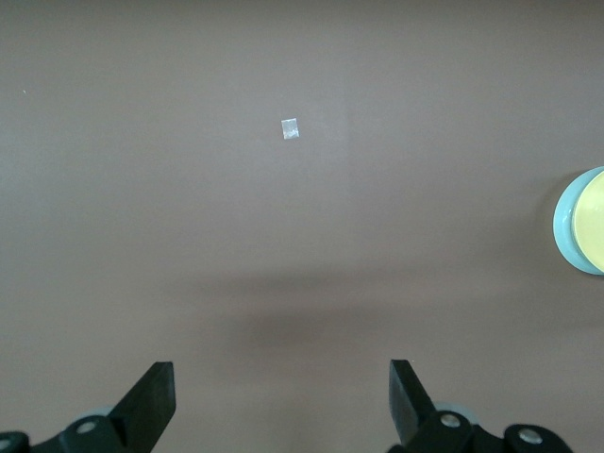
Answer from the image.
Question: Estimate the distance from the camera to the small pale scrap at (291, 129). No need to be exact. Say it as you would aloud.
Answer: fifty-eight centimetres

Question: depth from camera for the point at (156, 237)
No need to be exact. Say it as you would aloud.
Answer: sixty centimetres

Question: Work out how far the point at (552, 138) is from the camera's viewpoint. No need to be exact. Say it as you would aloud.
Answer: fifty-eight centimetres

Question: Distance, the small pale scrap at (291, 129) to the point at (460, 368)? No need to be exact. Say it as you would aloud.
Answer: forty-nine centimetres

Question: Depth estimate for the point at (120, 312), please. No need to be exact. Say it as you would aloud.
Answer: sixty-two centimetres

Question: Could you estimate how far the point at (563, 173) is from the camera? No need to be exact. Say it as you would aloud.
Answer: fifty-nine centimetres

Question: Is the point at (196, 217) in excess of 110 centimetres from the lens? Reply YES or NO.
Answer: NO

